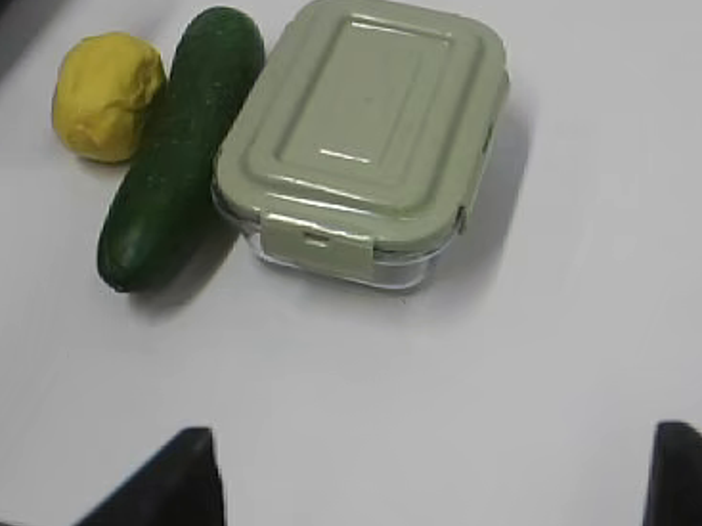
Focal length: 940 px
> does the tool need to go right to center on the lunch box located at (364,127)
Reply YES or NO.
NO.
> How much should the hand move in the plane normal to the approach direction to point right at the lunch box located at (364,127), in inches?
0.9 in to the left, 1.0 in down.
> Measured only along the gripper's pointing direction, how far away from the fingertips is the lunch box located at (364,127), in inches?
Roughly 11.1 in.
